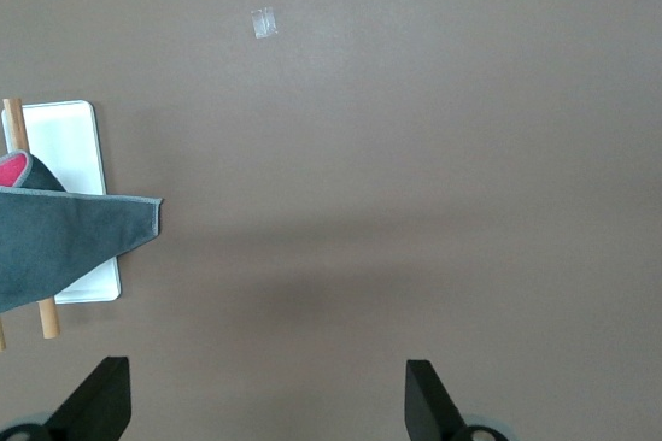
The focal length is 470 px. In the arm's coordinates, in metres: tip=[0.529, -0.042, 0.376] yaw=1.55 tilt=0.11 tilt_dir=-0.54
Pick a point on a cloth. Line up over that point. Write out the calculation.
Cloth: at (15, 240)
Spot straight below the gripper: (309, 183)
Gap right in the picture ≈ -0.275 m
Gap up in the picture ≈ -0.030 m
Picture right, in the arm's axes = (cos(yaw), sin(yaw)) = (cos(1.55), sin(1.55)) = (0.021, 1.000)
Picture up, in the arm's axes = (-sin(yaw), cos(yaw)) = (-1.000, 0.021)
Move = gap right × picture right + gap up × picture up = -0.275 × (0.021, 1.000) + (-0.030) × (-1.000, 0.021) = (0.024, -0.276) m
Goal = tip + move = (0.529, -0.042) + (0.024, -0.276) = (0.553, -0.318) m
Distance to move = √(0.024² + (-0.276)²) = 0.277 m
Lined up already (within 0.02 m)? 0.277 ≥ 0.02, so no
